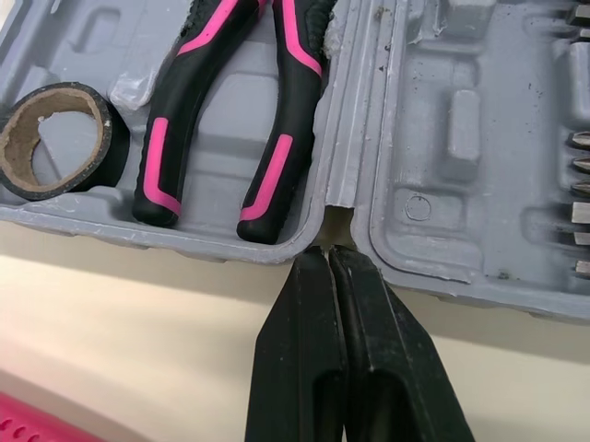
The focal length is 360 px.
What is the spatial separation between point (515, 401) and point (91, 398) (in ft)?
0.409

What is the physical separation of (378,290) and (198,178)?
7.1 centimetres

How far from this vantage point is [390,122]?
10.0 centimetres

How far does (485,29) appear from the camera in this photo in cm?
12.3

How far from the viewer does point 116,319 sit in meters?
0.116

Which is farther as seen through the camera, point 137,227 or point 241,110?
point 241,110

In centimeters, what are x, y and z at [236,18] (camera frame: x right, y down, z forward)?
(-2.0, -6.9, 12.3)

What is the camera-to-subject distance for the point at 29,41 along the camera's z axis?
0.410 ft

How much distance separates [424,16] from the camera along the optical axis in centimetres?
12.2

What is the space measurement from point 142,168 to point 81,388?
7.0 centimetres

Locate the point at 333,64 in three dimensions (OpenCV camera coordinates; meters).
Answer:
(0.012, -0.048, 0.112)

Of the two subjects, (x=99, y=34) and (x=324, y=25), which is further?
(x=99, y=34)

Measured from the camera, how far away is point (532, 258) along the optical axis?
0.104m

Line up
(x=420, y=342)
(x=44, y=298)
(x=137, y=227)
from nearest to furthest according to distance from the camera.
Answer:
1. (x=420, y=342)
2. (x=137, y=227)
3. (x=44, y=298)

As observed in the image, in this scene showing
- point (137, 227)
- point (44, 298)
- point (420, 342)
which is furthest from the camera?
point (44, 298)

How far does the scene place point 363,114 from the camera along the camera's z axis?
0.340ft

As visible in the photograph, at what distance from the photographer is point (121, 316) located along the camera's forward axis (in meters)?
0.116

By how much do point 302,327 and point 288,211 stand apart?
0.048m

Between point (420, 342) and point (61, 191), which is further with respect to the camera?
point (61, 191)

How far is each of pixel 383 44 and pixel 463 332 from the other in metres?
0.090

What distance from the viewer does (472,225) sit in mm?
108

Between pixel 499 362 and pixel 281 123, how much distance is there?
0.094m

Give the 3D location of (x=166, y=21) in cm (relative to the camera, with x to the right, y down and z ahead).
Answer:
(-4.4, -6.9, 12.5)
